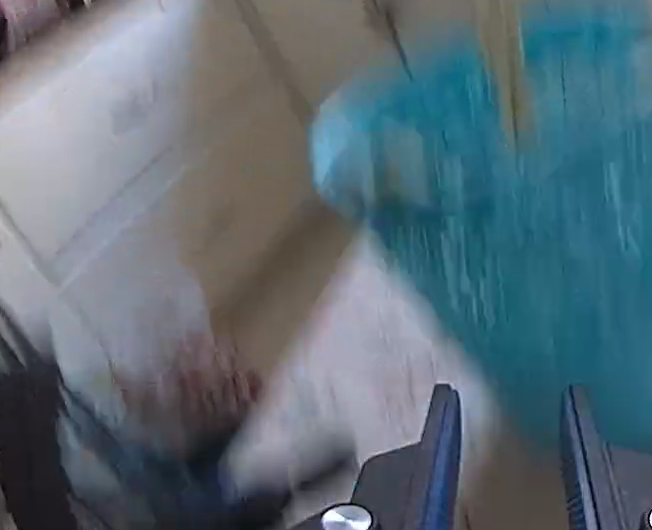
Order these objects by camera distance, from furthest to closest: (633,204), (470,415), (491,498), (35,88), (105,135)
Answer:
1. (105,135)
2. (35,88)
3. (470,415)
4. (491,498)
5. (633,204)

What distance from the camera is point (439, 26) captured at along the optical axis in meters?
1.199

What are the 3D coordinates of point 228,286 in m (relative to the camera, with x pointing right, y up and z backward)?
(-0.232, -0.050, -1.440)

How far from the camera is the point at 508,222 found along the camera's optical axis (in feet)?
0.554

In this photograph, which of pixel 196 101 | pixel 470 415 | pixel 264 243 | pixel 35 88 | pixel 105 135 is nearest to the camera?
pixel 470 415

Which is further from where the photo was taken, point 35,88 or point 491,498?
point 35,88

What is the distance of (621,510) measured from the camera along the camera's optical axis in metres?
0.074

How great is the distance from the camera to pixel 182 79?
53.48 inches

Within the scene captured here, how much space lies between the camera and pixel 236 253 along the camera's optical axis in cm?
146.0

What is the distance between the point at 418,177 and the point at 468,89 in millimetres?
89

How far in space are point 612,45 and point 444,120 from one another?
0.075m

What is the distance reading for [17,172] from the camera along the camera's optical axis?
1096mm

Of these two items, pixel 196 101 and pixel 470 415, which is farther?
pixel 196 101

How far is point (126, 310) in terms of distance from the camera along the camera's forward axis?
42.25 inches

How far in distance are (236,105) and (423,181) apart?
136.2 centimetres

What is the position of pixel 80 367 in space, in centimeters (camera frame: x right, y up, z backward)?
(-51.4, -20.1, -117.2)

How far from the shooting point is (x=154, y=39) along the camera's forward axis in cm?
129.5

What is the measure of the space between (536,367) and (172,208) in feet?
4.009

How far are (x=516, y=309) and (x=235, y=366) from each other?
0.954 meters

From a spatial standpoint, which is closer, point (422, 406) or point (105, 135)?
point (422, 406)

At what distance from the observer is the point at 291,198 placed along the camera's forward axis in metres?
1.585

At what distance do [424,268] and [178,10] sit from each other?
1.336 metres

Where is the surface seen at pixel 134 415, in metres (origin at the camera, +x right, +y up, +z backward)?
(-0.345, -0.253, -1.010)
